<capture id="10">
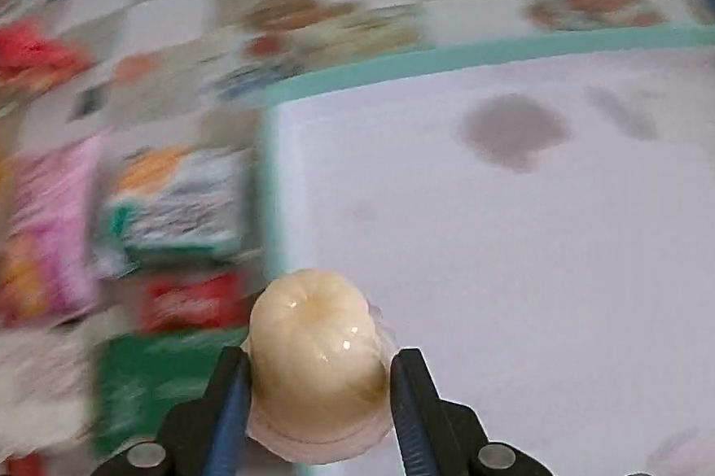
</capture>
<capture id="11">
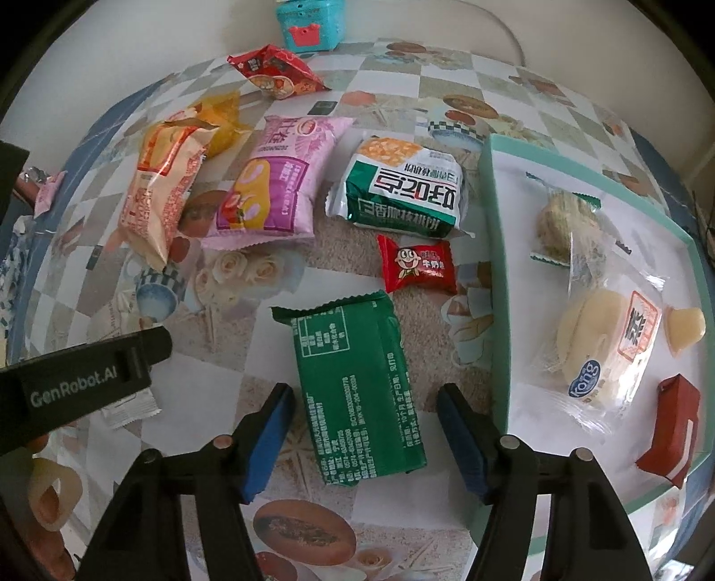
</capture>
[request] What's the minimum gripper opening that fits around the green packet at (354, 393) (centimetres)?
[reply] approx. 3.9 cm
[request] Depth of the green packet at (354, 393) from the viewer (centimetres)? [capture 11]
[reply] approx. 9.6 cm
